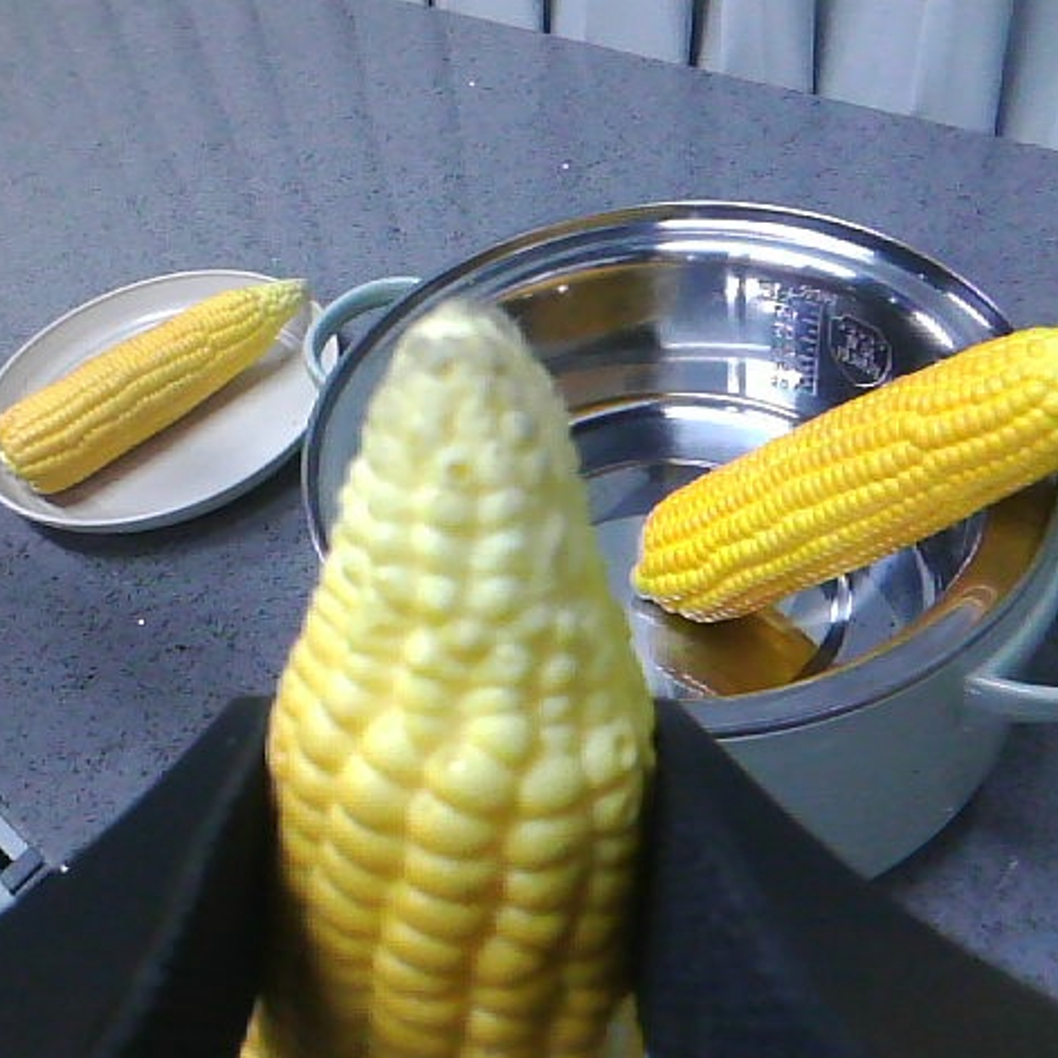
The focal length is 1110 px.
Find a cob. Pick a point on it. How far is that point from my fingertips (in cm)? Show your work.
Where the fingertips would meet: at (457, 778), depth: about 12.0 cm
Cob: at (454, 740), depth: about 8.9 cm
Forward = object depth - fingertip depth = 8.9 - 12.0 = -3.1 cm
Right of the fingertips: about 0.0 cm
Down from the fingertips: about -1.1 cm
Total distance = sqrt(forward^2 + right^2 + down^2) = sqrt((-3.1)^2 + 0.0^2 + (-1.1)^2) = 3.3 cm
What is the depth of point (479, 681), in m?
0.089
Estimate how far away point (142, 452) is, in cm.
57.2
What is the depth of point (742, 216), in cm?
41.7
